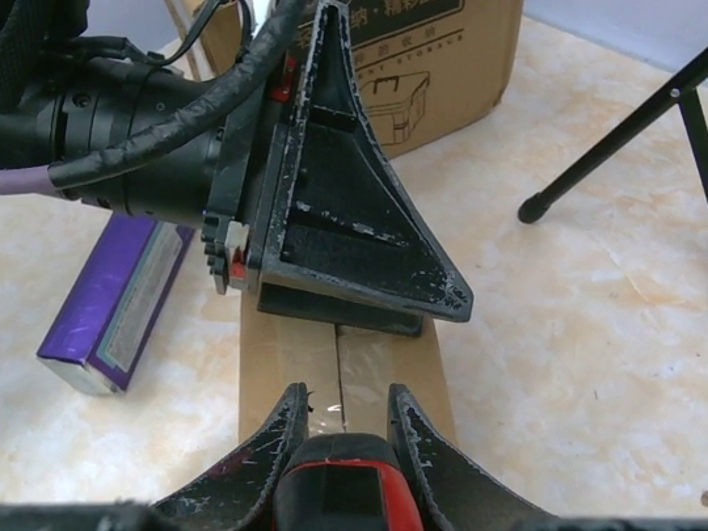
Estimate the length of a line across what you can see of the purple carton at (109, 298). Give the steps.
Actual span ≈ 5.9 cm
Edge pixels: (75, 284), (155, 318)
Apparent span = √((155 − 75)² + (318 − 284)²) = 87 px
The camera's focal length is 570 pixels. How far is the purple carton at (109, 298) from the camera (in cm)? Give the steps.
Distance = focal length × actual span / apparent span = 570 × 5.9 / 87 = 38.7 cm
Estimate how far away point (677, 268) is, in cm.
42.5
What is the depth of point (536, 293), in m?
0.422
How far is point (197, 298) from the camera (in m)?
0.444
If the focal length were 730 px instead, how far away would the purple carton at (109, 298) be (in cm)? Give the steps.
Distance = focal length × actual span / apparent span = 730 × 5.9 / 87 = 49.5 cm
